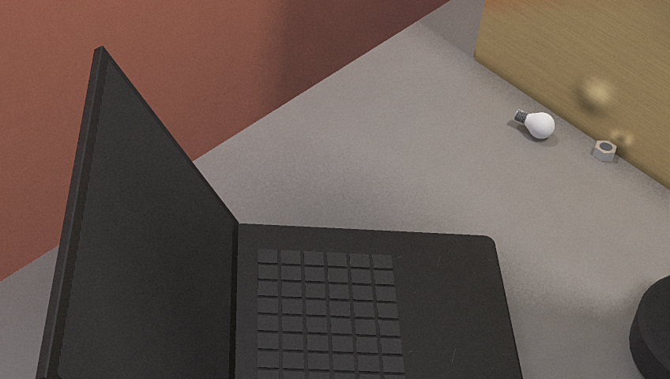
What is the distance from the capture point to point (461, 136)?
4.018 feet

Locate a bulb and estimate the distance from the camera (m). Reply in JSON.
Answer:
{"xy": [536, 123], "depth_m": 1.220}

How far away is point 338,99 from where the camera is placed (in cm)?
125.0

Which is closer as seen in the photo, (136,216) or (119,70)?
(136,216)

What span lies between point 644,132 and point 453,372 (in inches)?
13.88

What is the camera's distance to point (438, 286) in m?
1.044

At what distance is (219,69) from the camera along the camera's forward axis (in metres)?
1.507

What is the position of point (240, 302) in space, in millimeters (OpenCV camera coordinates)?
(-74, 89, 1006)

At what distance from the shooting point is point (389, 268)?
105.3cm

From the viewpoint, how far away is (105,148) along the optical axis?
89.3cm

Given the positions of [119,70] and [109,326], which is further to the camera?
[119,70]

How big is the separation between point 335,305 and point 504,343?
136 mm

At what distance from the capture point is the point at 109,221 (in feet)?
2.802

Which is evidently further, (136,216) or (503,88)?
(503,88)

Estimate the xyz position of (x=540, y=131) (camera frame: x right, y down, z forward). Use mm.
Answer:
(196, -55, 1220)

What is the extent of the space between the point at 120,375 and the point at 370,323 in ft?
0.882

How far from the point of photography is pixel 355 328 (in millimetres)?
997

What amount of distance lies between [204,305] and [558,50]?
48.0 centimetres
